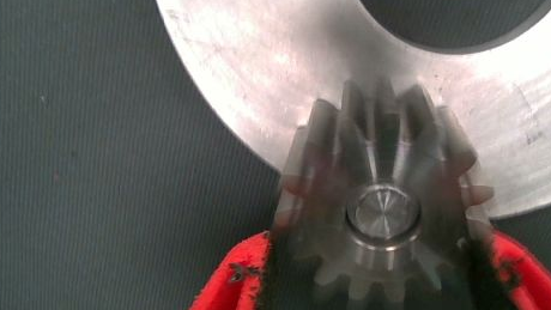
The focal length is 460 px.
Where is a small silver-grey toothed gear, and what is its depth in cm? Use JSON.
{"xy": [379, 202], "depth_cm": 8.7}
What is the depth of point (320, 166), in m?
0.084
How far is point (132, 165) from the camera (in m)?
0.125
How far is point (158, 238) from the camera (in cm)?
13.2
